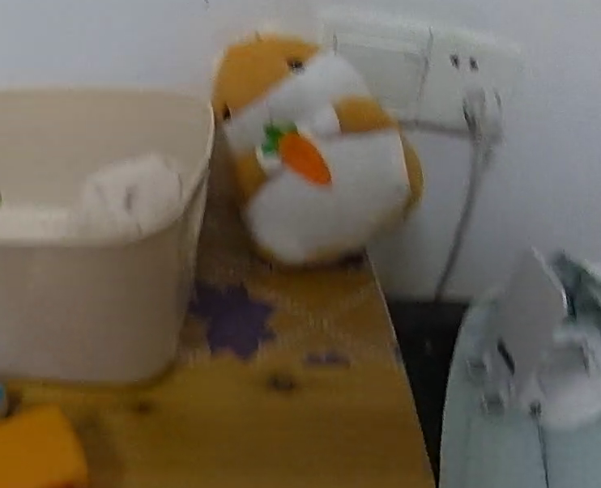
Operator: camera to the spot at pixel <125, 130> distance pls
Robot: roughly 449 mm
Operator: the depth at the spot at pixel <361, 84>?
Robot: roughly 448 mm
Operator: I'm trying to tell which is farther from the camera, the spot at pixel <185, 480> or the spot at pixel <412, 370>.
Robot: the spot at pixel <412, 370>
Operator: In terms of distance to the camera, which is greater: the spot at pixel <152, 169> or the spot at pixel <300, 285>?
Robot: the spot at pixel <300, 285>
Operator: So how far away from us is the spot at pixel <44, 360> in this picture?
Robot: roughly 324 mm
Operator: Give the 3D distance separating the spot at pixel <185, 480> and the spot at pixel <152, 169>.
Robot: roughly 182 mm
